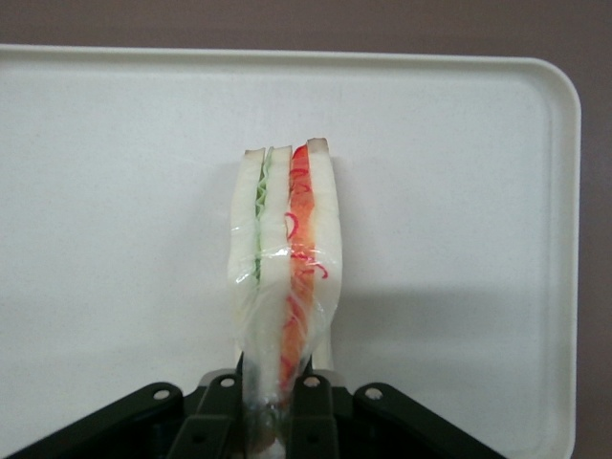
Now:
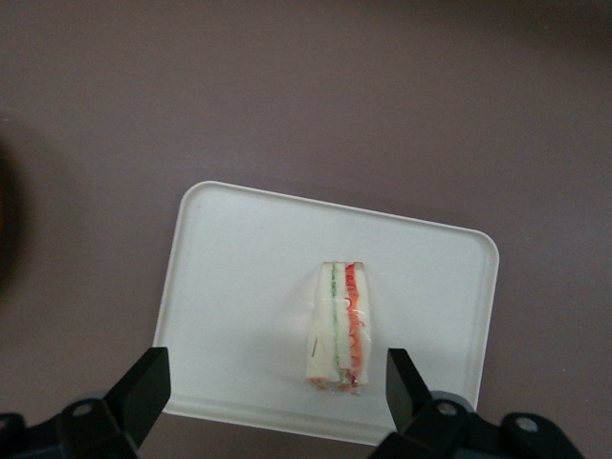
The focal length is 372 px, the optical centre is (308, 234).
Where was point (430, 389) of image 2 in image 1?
[481, 372]
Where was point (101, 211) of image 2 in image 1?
out of view
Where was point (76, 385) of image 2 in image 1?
out of view
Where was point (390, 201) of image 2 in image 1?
[354, 31]
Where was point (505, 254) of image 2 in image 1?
[591, 97]
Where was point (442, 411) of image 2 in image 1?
on the gripper
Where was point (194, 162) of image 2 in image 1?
out of view
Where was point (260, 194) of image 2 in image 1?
[99, 56]
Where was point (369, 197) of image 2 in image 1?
[312, 30]
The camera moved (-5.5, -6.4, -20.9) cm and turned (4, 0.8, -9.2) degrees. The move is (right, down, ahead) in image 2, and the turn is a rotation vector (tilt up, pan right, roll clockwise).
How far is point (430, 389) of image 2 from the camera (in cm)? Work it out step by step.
Same point in image 1: (481, 372)
Lens distortion: small
Without the rotation = (481, 372) rotated by (-4, -0.8, 9.2) degrees = (453, 428)
Parallax in y = 428 - 389 = 39 px
Pixels from centre = 428 - 234 = 194 px
Depth = (focal length * move down - pixels from centre * move ahead) / parallax = (372 * (-6.4) - 194 * (-20.9)) / 39 = (-2380.8 - (-4054.6)) / 39 = 1673.8 / 39 = 42.9 cm
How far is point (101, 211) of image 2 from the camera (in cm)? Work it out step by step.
Same point in image 1: out of view, so can't triangulate
Estimated depth ≈ 42.7 cm
